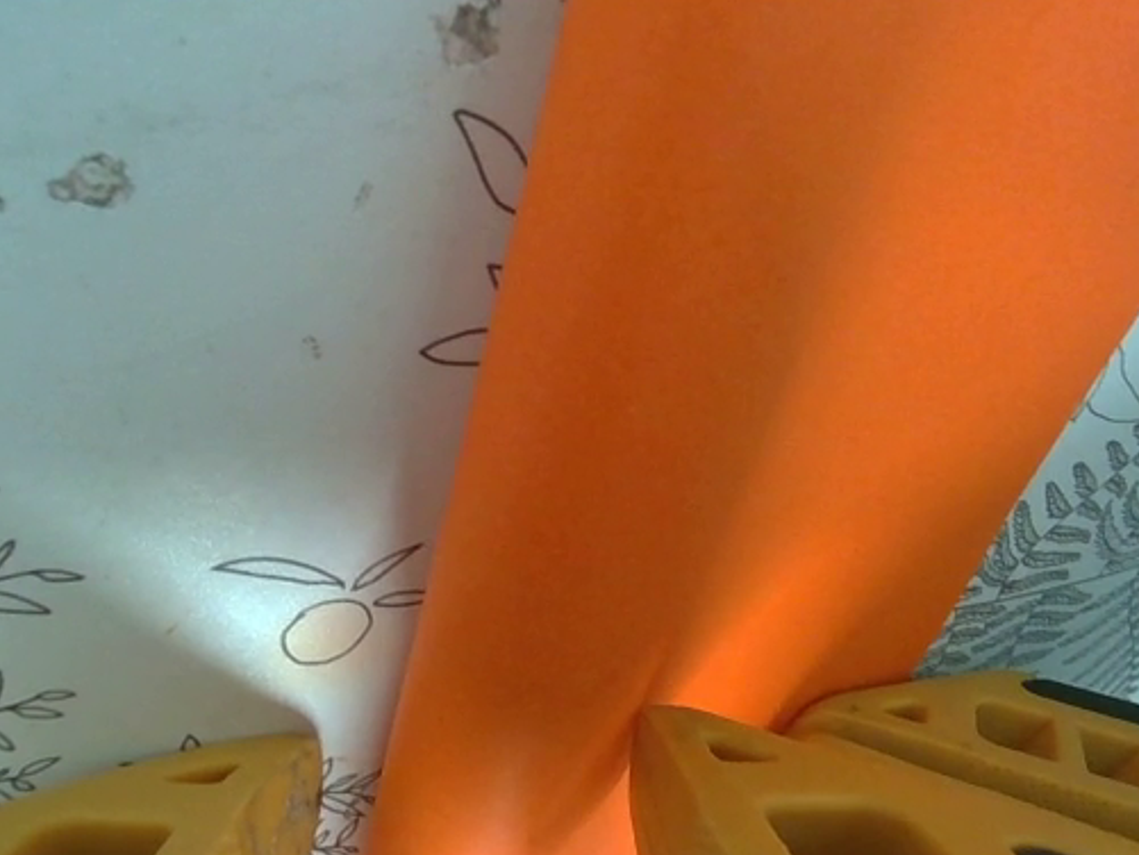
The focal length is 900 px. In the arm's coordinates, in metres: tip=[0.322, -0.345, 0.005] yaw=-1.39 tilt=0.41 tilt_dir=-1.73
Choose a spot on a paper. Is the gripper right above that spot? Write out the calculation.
Paper: pixel (796, 330)
Going straight down, the gripper lands at: (463, 754)
Gap right in the picture ≈ 0.033 m
Gap up in the picture ≈ 0.042 m
Picture right, in the arm's axes = (cos(yaw), sin(yaw)) = (cos(-1.39), sin(-1.39)) = (0.180, -0.984)
Picture up, in the arm's axes = (-sin(yaw), cos(yaw)) = (0.984, 0.180)
Move = gap right * picture right + gap up * picture up = 0.033 * (0.180, -0.984) + 0.042 * (0.984, 0.180) = (0.047, -0.025) m
Target = tip + move = (0.322, -0.345) + (0.047, -0.025) = (0.369, -0.370) m
Distance to move = sqrt(0.047^2 + (-0.025)^2) = 0.053 m
Lined up (within 0.02 m)? 0.053 >= 0.02, so no
